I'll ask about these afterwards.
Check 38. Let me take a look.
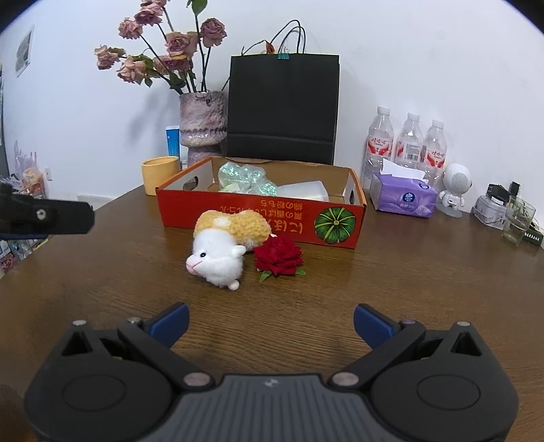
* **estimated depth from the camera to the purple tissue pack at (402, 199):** 18.9 inches.
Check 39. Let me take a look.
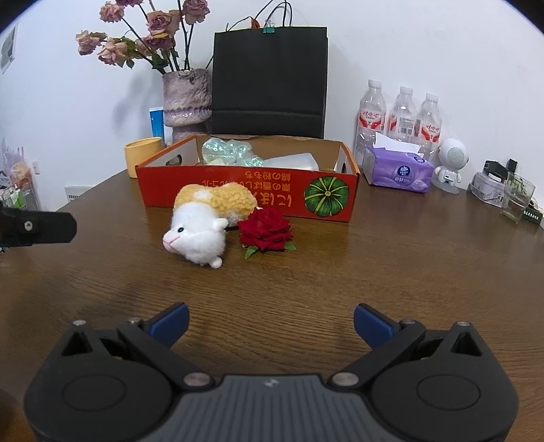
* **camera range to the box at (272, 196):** 13.3 inches.
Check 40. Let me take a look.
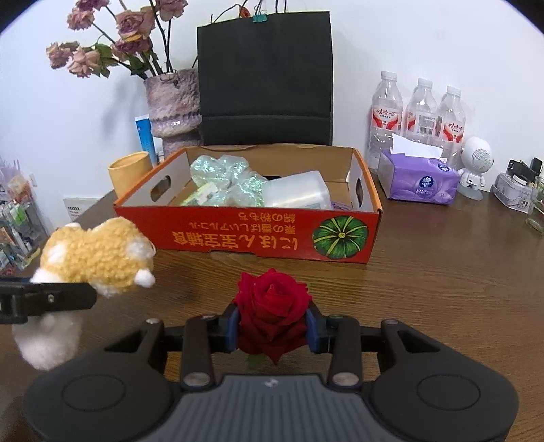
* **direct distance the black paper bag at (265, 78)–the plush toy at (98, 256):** 15.7 inches.
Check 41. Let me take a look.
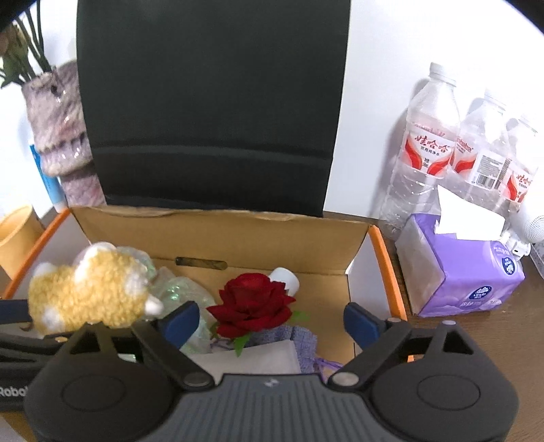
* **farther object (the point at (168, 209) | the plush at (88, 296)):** The point at (168, 209).
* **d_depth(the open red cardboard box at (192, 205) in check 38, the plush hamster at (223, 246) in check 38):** 4.1 inches.
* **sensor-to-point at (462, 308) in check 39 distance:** 8.2 inches.
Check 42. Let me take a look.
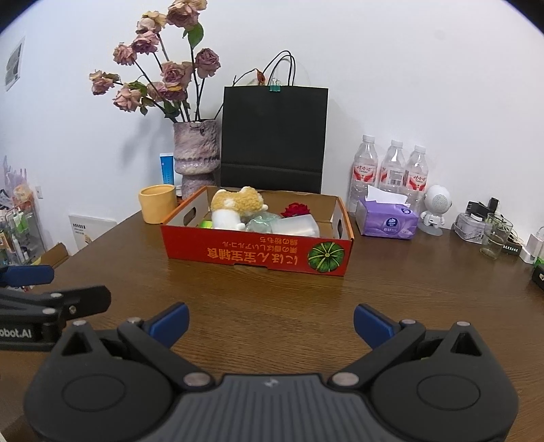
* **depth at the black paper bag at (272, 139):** 22.1 inches.
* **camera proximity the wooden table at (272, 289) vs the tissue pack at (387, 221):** The wooden table.
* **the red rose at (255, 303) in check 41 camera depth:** 6.3 inches.
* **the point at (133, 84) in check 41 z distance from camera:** 6.3 inches.
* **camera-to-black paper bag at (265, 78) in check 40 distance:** 14.9 inches.
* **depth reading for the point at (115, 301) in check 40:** 9.9 inches.
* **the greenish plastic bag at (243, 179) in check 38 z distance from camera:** 18.4 inches.
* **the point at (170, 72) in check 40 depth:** 16.1 inches.
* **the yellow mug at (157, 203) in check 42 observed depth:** 22.3 inches.
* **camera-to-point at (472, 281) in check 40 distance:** 9.7 inches.
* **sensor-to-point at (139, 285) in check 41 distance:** 5.7 inches.
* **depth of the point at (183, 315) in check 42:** 4.9 inches.
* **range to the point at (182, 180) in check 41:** 8.7 inches.
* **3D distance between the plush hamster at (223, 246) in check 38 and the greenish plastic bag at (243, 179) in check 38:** 9.0 inches.
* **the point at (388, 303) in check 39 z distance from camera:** 8.7 inches.
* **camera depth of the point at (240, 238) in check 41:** 9.3 inches.
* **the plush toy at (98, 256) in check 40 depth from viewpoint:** 5.4 inches.
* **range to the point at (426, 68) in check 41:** 7.7 inches.
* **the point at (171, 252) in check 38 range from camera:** 13.7 inches.
